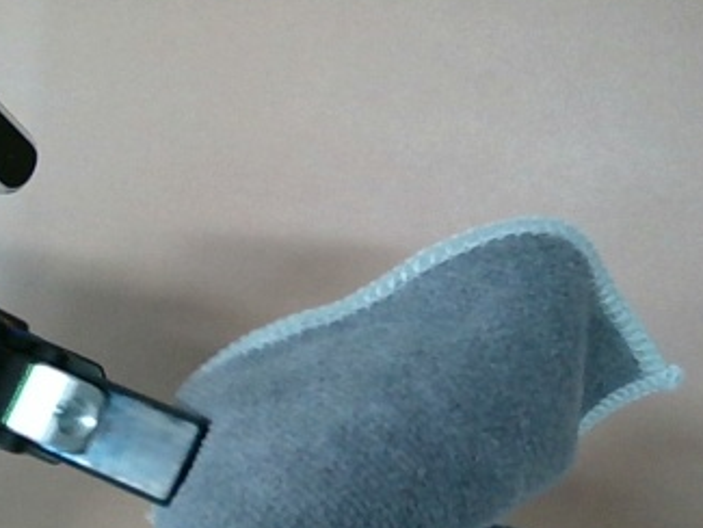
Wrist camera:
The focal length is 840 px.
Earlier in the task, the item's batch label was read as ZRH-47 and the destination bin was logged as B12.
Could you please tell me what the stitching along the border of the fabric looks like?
It is a raised, closely spaced overlock-style stitch in a pale, light blue-green thread.

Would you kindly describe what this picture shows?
A grey-blue cloth with a pale stitched border is seen close up against a plain beige surface, with parts of a gripper at the left edge.

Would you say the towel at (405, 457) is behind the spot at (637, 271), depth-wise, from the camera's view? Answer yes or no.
no

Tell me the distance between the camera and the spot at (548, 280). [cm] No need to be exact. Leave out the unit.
17

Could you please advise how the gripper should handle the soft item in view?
Pinch it firmly by a fold or edge and move it slowly, since it is flexible and may droop or swing.

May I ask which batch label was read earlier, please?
The batch label read earlier was ZRH-47.

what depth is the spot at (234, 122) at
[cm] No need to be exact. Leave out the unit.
51

